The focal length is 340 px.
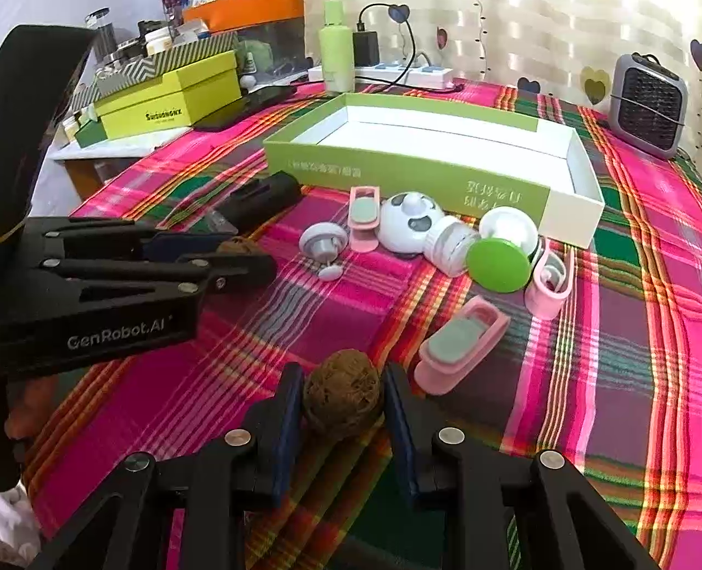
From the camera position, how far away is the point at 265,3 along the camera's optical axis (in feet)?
1.53

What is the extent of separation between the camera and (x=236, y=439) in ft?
0.24

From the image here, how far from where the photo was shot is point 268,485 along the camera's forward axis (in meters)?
0.07

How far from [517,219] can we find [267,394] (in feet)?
0.48

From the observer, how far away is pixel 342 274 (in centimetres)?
18.2

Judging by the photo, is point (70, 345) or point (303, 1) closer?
point (70, 345)

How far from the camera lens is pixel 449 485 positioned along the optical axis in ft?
0.21

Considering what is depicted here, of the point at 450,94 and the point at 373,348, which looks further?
the point at 450,94

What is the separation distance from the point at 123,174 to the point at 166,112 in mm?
165

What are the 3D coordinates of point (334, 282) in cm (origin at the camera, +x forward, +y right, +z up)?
(17.8, -0.8, 0.1)

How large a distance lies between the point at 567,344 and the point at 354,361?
107mm

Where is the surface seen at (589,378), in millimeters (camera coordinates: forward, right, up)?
(122, 110, -42)

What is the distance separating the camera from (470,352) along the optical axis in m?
0.12

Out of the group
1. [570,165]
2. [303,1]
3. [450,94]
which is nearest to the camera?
[570,165]

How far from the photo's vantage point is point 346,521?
9.6 centimetres

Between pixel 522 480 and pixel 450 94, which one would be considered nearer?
pixel 522 480

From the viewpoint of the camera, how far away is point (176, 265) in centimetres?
11.7

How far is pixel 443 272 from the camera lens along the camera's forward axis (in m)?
0.17

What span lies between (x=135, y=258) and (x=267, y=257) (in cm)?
7.1

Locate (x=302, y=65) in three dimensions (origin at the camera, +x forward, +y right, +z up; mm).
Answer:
(653, -106, 506)

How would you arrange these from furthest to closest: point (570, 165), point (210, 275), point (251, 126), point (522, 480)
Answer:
1. point (251, 126)
2. point (570, 165)
3. point (210, 275)
4. point (522, 480)

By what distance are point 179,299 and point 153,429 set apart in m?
0.07

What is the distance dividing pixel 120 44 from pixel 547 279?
116.4 cm
